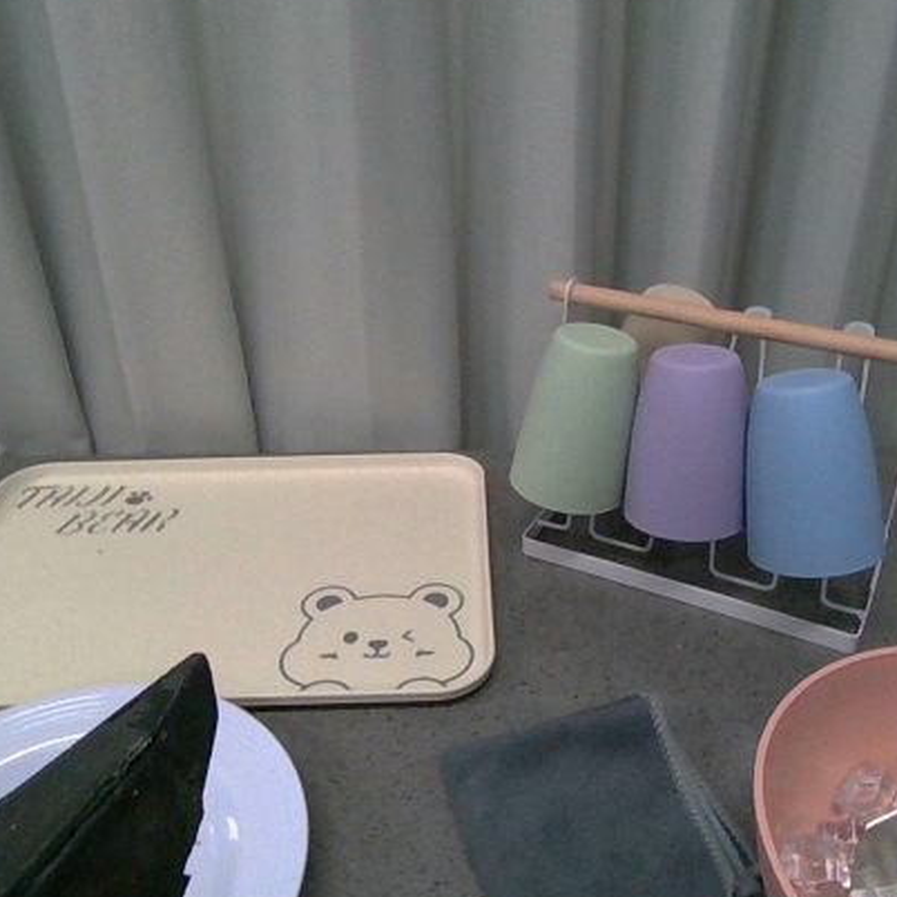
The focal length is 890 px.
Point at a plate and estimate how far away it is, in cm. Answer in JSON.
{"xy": [253, 840], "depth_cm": 39.7}
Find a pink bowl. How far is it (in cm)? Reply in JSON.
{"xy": [873, 706], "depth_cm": 40.2}
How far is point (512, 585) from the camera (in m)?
0.603
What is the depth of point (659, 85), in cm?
65.1
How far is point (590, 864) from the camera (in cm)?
40.6
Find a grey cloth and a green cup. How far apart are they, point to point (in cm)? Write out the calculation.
Grey cloth: pixel (605, 851), depth ≈ 41.3 cm
Green cup: pixel (570, 456), depth ≈ 56.9 cm
Offset in the image plane ≈ 18.8 cm
Depth offset = 56.9 - 41.3 = 15.6 cm
Straight-line distance = √(offset in the image plane² + depth offset²) = √(18.8² + 15.6²) = 24.4 cm
